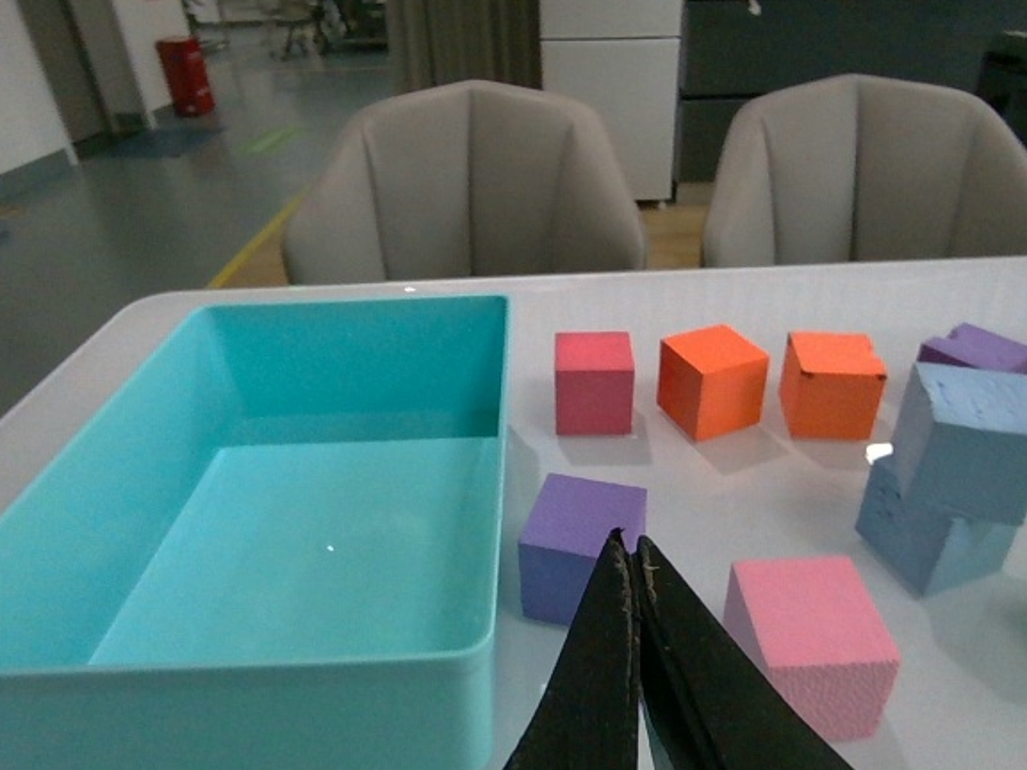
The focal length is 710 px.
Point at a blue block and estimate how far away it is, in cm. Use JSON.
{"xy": [976, 435], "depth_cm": 35.1}
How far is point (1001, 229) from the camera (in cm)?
93.7
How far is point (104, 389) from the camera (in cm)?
63.3
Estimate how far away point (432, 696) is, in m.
0.274
